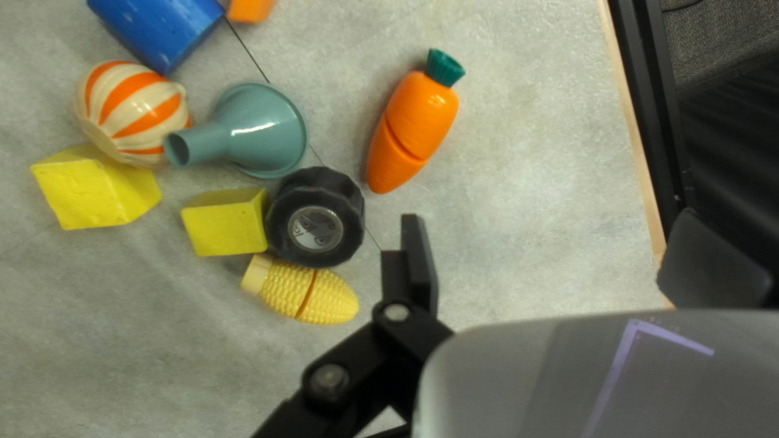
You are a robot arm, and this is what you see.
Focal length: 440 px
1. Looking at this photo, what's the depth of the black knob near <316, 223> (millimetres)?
~247 millimetres.
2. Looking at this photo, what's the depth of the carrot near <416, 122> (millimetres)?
~214 millimetres.
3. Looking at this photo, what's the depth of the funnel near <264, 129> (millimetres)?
~223 millimetres.
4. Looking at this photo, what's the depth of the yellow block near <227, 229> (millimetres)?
~241 millimetres.
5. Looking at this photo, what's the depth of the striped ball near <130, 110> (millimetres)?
~192 millimetres.
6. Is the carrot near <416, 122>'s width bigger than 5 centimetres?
No.
